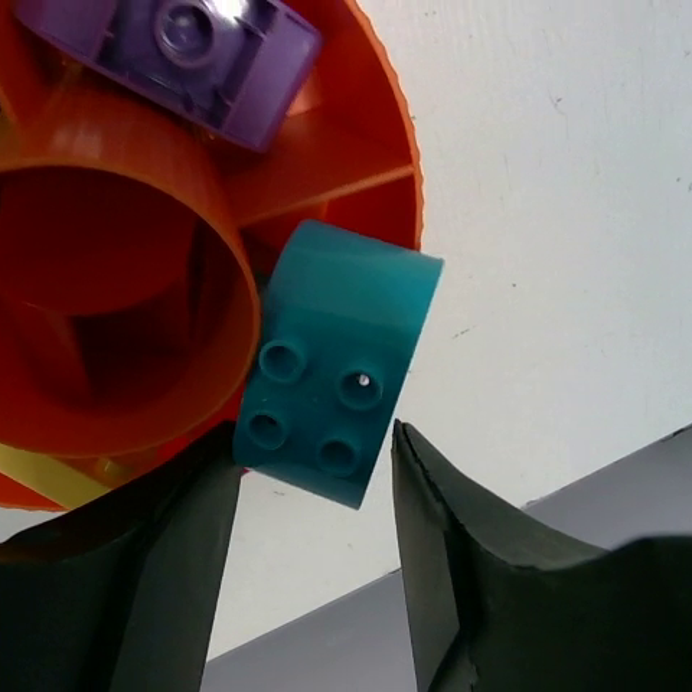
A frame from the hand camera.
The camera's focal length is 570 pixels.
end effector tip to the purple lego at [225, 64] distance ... 8.6 cm
